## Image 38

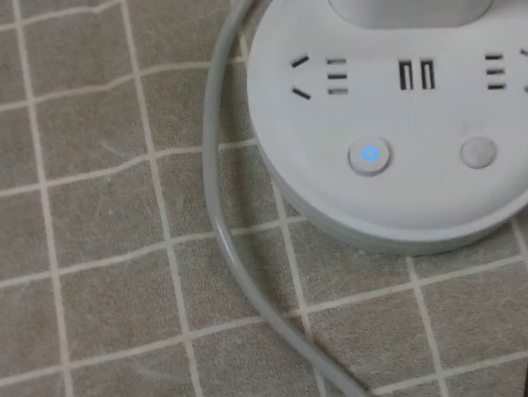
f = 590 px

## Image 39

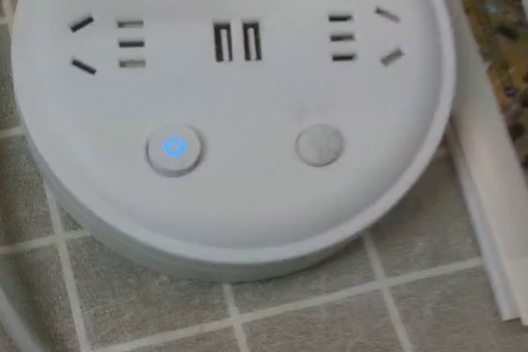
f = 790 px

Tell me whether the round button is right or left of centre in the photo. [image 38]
right
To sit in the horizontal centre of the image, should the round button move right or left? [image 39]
right
